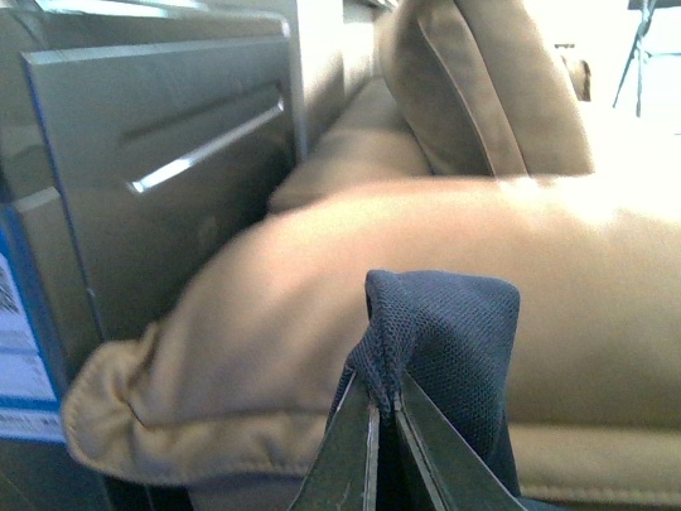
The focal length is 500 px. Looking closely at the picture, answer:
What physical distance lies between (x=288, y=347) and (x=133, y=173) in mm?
143

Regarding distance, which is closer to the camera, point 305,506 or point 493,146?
point 305,506

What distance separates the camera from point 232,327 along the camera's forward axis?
25.7 cm

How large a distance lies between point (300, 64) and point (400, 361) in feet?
2.201

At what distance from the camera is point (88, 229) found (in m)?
0.256

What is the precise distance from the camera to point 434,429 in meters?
0.078

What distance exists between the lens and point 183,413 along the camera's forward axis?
0.251 meters

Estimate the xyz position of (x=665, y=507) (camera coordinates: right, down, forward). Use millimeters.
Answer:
(137, 107, 212)

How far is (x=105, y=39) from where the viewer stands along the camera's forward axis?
10.49 inches

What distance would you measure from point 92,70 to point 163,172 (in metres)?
0.087

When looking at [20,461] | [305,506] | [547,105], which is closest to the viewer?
[305,506]

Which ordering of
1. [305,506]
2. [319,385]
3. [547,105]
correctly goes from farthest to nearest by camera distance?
[547,105], [319,385], [305,506]

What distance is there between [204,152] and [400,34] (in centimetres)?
26.7

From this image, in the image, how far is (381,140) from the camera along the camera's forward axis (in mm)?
619

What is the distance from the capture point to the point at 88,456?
0.774 ft

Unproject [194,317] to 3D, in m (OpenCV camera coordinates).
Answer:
(-0.078, 0.033, 0.265)

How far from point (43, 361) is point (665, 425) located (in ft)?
0.974

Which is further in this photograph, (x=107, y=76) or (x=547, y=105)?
(x=547, y=105)

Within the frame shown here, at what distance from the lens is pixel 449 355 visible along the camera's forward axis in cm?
10.4

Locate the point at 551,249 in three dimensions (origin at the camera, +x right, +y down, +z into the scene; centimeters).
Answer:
(11.0, -0.3, 26.4)

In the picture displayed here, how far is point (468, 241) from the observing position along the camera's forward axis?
277 mm

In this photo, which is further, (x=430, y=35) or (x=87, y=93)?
(x=430, y=35)

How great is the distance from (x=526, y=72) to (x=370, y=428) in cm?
49.9
